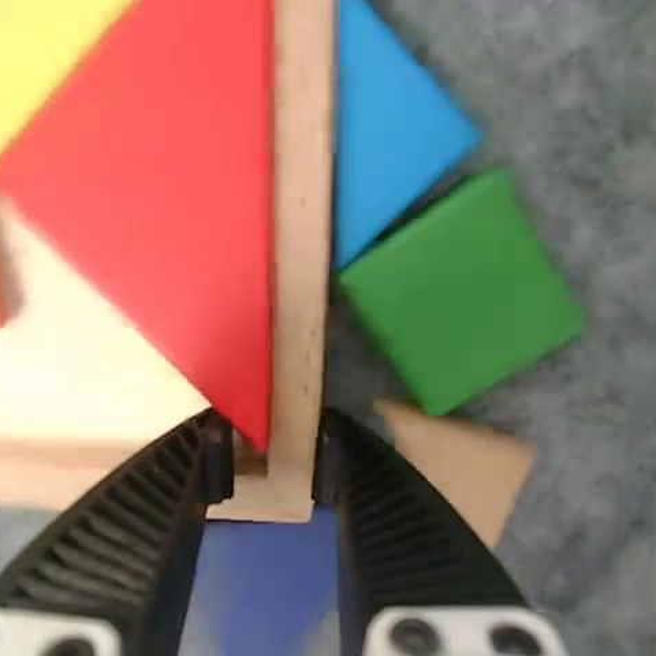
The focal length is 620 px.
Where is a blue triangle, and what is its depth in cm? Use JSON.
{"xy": [390, 123], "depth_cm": 11.1}
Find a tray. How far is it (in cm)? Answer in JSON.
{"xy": [299, 207], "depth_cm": 11.5}
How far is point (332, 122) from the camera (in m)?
0.111
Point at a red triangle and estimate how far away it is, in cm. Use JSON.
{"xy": [153, 207], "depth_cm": 11.5}
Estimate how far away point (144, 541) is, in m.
0.090
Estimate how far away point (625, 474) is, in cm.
13.7
